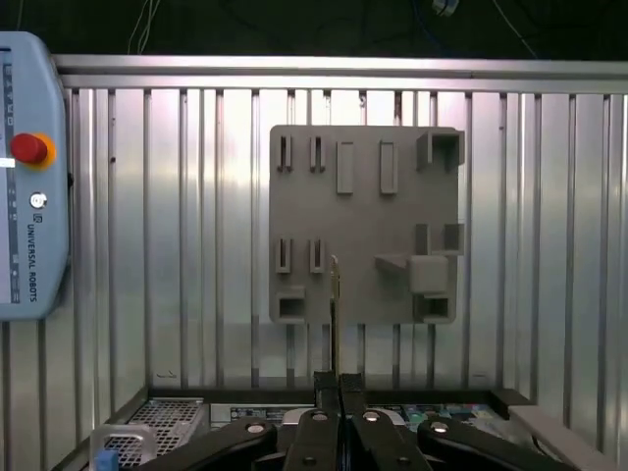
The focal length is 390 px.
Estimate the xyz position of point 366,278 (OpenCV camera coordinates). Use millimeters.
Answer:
(60, 41, 429)

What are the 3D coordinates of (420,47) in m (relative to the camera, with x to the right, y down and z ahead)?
(0.351, -0.629, 1.253)

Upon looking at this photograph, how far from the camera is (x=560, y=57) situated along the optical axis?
4.169 feet

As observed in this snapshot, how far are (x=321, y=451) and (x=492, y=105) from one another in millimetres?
444

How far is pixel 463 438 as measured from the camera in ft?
0.34

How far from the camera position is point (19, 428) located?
0.43 m

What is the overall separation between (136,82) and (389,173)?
11.60 inches

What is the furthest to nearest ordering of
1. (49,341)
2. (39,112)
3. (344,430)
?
(49,341) > (39,112) > (344,430)

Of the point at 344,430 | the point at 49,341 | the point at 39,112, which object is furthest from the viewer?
the point at 49,341

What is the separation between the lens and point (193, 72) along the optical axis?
433 mm

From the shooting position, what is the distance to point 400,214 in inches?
16.80

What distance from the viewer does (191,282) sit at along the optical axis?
1.419 ft

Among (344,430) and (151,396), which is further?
(151,396)

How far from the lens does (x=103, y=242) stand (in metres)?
0.43

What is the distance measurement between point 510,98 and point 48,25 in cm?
145.9

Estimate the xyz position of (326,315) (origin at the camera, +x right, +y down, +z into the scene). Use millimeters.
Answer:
(15, 82, 429)

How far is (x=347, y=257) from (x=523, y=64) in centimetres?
29.4

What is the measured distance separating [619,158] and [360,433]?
1.625ft

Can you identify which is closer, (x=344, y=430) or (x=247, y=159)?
(x=344, y=430)

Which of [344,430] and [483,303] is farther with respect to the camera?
[483,303]

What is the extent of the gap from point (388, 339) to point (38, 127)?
43.1cm

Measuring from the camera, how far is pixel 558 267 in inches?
17.25

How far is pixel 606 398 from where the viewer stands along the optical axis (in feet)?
1.44
